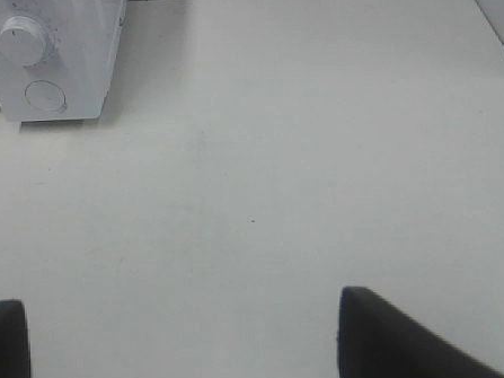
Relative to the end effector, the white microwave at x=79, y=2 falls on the left.
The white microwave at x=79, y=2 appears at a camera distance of 0.453m.
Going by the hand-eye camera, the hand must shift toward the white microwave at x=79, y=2 up.
